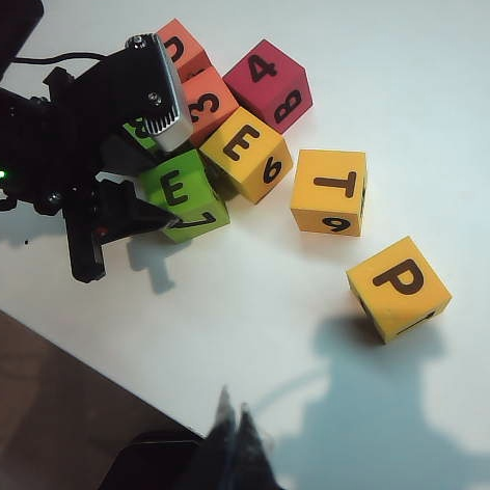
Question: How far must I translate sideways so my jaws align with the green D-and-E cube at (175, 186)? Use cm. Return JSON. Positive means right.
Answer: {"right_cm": -8.0}

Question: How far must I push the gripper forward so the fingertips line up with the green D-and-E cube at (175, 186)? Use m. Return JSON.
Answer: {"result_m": 0.278}

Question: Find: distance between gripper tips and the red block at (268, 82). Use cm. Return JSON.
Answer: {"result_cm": 33.6}

